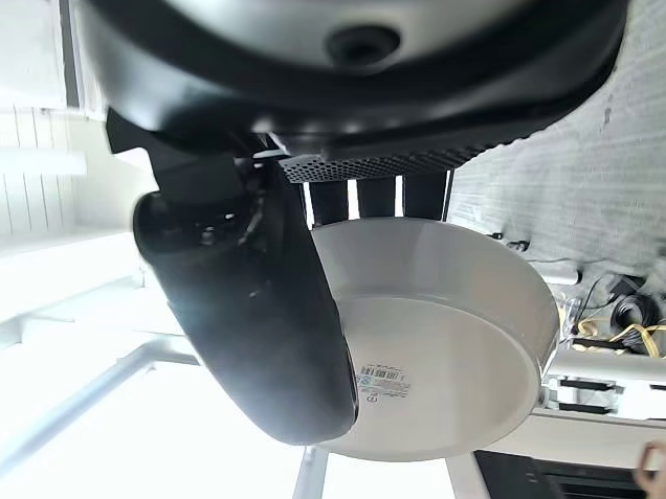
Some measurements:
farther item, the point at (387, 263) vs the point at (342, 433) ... the point at (387, 263)
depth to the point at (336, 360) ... 8.0 centimetres
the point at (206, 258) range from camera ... 5.6 centimetres
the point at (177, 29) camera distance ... 4.2 centimetres
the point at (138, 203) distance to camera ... 6.1 centimetres
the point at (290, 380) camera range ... 7.3 centimetres
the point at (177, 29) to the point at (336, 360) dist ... 7.2 centimetres
